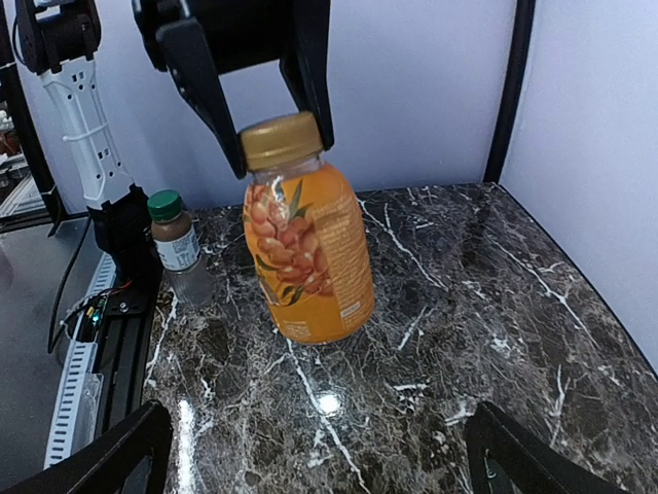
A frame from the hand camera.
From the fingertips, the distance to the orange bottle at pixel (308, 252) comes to 83 mm.
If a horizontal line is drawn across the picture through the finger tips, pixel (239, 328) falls above it.
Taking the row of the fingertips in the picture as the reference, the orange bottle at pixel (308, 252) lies above it.
